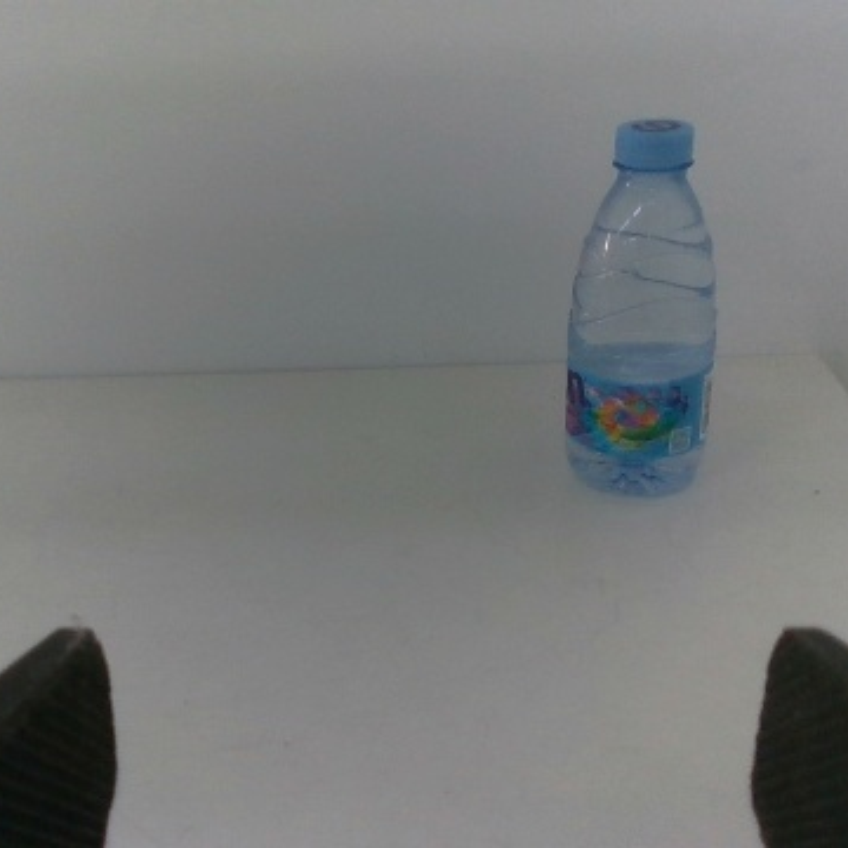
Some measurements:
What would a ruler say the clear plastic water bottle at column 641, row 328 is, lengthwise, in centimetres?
It measures roughly 16.6 cm.

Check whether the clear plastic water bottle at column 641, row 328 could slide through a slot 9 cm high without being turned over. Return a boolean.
false

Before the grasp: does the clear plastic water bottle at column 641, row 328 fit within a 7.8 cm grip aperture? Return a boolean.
true

